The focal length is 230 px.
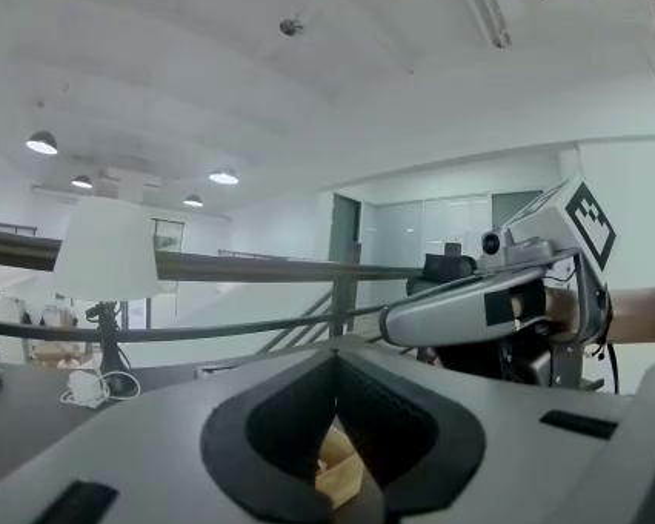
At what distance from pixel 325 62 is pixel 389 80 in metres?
0.91

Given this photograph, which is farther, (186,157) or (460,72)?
(186,157)

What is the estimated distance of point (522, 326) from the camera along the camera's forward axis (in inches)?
4.55

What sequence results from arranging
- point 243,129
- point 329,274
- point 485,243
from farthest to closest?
point 243,129 > point 329,274 > point 485,243

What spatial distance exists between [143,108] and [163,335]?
4.48 m

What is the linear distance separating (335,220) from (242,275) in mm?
3899

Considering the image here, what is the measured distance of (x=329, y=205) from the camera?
4.19 metres

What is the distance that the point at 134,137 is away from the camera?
3.49 metres

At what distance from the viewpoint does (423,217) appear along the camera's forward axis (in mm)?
4124

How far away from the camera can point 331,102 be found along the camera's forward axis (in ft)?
10.33

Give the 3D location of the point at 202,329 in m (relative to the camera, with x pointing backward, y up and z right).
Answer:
(-0.661, -0.212, -0.381)

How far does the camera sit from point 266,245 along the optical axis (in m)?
5.18

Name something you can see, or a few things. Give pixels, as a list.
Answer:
- wooden container (342, 470)

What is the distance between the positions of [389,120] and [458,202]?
201.4cm

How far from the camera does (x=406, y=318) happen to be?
0.442 ft

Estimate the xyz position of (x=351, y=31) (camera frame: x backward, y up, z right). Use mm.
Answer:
(-1880, 2593, 245)

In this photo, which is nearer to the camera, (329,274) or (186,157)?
(329,274)

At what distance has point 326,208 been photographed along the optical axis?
4.21 m
